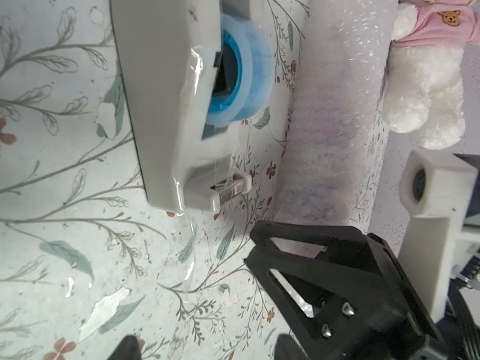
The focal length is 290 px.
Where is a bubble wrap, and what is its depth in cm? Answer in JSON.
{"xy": [328, 162], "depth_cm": 25.1}
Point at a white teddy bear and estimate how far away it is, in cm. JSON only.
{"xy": [437, 25], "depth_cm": 46.5}
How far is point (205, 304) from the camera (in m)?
0.22
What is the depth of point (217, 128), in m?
0.14
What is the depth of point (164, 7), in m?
0.12
